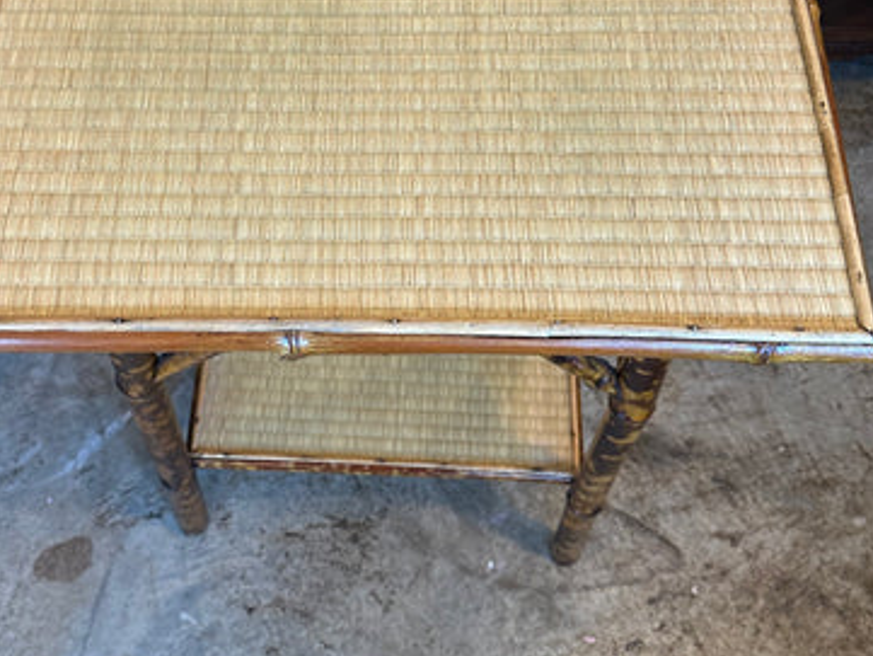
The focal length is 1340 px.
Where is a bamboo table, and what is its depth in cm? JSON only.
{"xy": [392, 148], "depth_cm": 85.2}
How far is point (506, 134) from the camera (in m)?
0.854
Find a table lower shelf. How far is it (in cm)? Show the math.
Location: (388, 415)
Endpoints: (194, 410), (576, 419)
Span in the image = sqrt((576 - 194)^2 + (419 - 410)^2) = 382 px
Real span: about 34.1 cm
Depth = focal length * real span / span in the image = 1340 * 34.1 / 382 = 119.6 cm
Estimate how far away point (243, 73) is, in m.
0.879
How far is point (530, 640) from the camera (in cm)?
123.3
